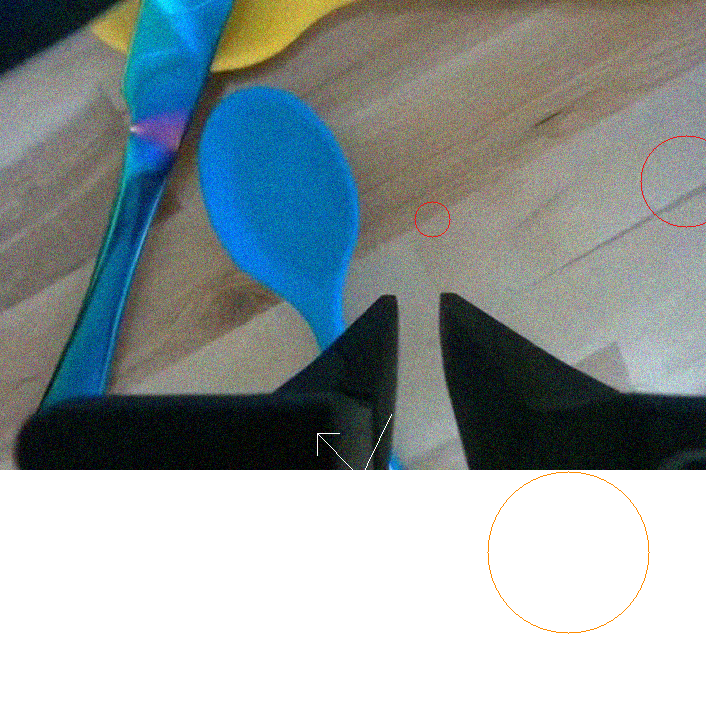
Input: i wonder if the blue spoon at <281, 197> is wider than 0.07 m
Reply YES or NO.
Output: NO
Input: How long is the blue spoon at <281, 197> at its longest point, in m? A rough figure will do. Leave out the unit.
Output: 0.07
